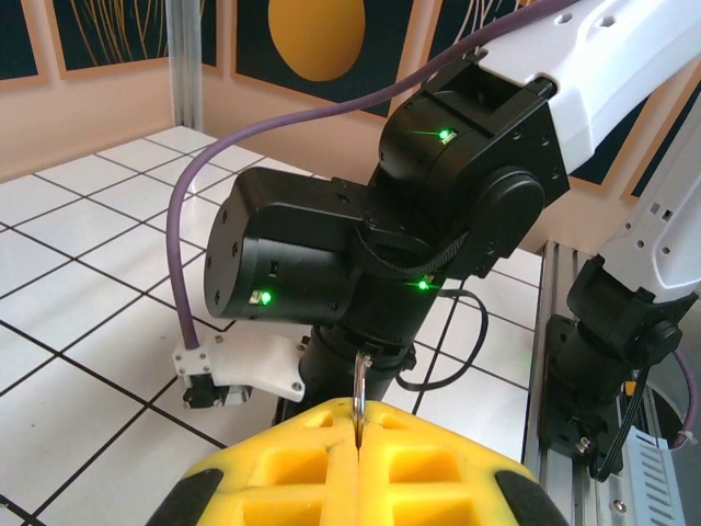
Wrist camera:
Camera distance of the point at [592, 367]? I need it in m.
0.408

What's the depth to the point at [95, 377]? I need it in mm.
367

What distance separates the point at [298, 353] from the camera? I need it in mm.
267

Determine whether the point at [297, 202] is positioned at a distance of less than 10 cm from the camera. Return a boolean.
false

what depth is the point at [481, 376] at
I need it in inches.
17.5

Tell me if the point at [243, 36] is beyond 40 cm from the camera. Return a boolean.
true

